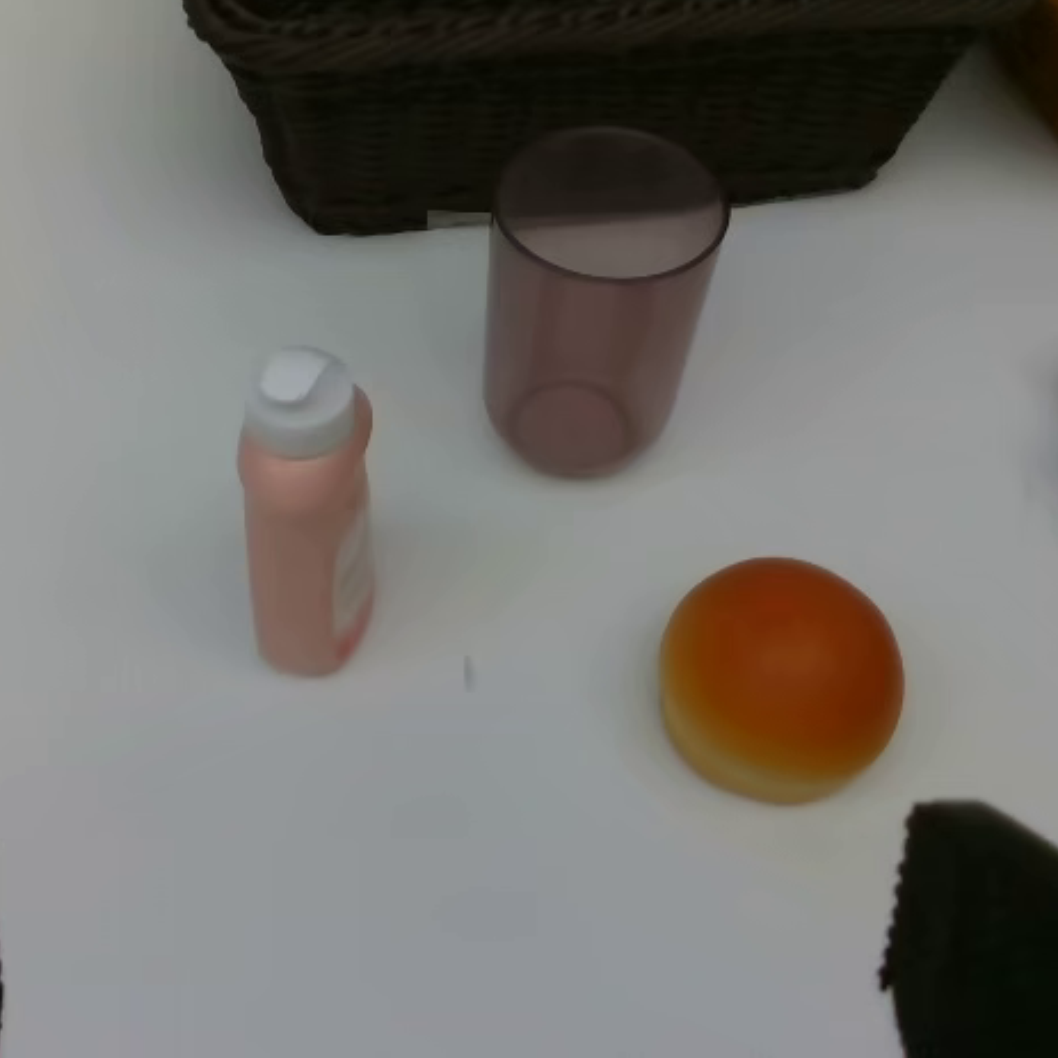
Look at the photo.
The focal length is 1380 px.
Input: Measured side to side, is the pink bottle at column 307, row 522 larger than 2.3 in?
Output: No
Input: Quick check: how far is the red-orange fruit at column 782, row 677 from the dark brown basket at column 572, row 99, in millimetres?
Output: Around 224 mm, point to point.
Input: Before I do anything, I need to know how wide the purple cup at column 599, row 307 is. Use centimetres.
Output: The purple cup at column 599, row 307: about 6.4 cm.
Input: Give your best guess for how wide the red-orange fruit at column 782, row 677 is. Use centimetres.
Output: I'd estimate 6.5 cm.
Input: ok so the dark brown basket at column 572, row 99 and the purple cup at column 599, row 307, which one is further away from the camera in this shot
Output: I'd go with the dark brown basket.
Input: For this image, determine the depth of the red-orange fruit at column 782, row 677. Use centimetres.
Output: 36.9 cm.
